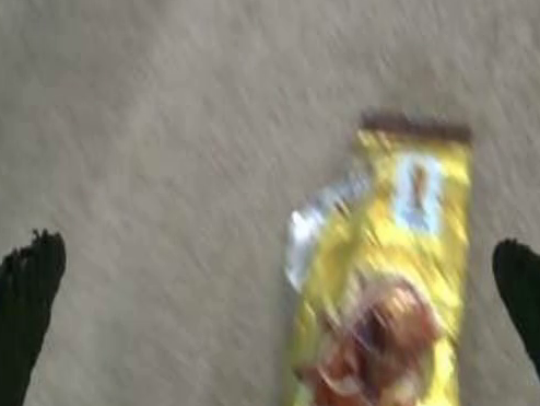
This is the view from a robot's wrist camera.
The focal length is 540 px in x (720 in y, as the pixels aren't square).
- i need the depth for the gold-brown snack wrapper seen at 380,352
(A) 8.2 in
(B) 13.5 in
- A
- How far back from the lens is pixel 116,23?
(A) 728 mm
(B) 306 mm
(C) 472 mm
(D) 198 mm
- B
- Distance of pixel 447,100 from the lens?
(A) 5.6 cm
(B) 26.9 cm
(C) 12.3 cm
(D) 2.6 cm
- B
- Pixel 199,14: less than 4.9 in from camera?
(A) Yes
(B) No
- B
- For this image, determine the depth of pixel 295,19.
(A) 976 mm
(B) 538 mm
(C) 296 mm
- C
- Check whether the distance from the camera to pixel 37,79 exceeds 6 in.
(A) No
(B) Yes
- B
